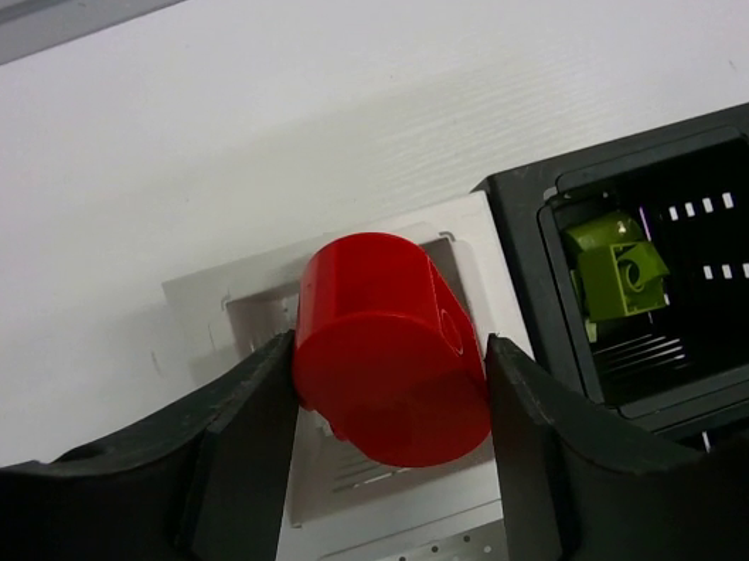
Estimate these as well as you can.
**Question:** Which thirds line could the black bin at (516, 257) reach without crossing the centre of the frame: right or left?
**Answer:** right

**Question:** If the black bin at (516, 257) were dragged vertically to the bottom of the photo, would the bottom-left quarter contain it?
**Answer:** no

